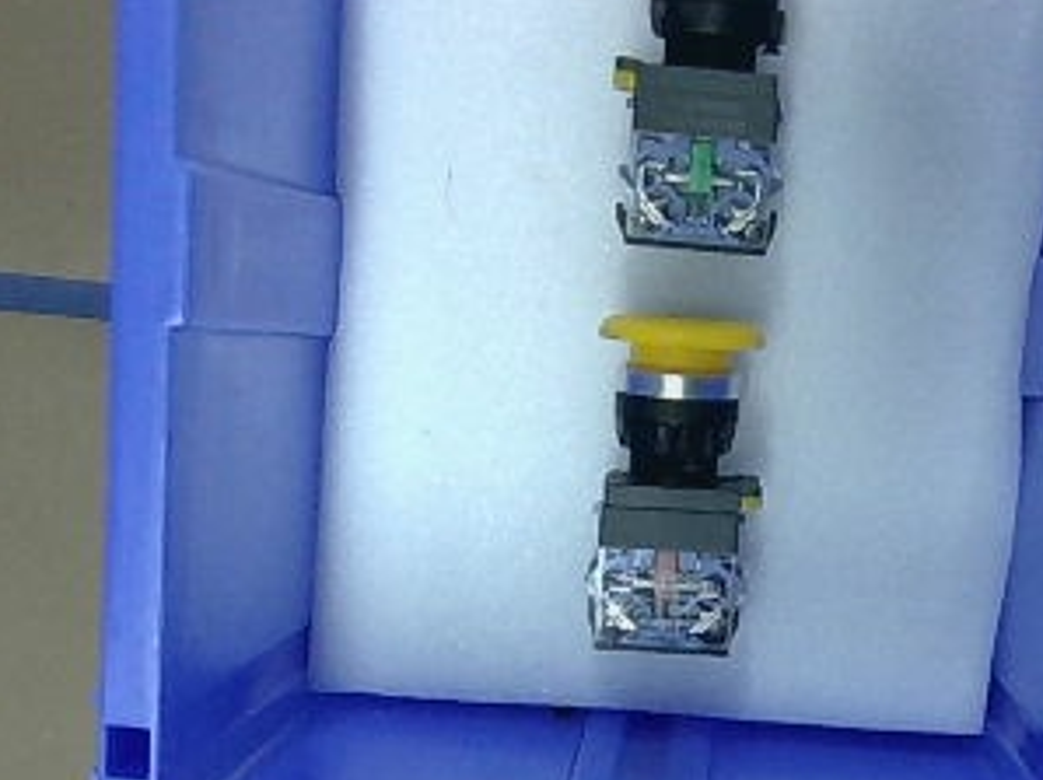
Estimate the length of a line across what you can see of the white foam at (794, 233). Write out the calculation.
Physical size ≈ 16.5 cm
Edge pixels: (349, 210), (1034, 246)
Apparent size = √((1034 − 349)² + (246 − 210)²) = 686 px
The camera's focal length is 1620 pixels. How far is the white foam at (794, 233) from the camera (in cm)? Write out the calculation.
Depth = focal length × physical size / apparent size = 1620 × 16.5 / 686 = 39.0 cm
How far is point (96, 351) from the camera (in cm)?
43.0
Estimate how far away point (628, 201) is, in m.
0.36
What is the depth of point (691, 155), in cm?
36.1
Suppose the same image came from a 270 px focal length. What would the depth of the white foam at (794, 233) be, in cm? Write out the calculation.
Depth = focal length × physical size / apparent size = 270 × 16.5 / 686 = 6.5 cm
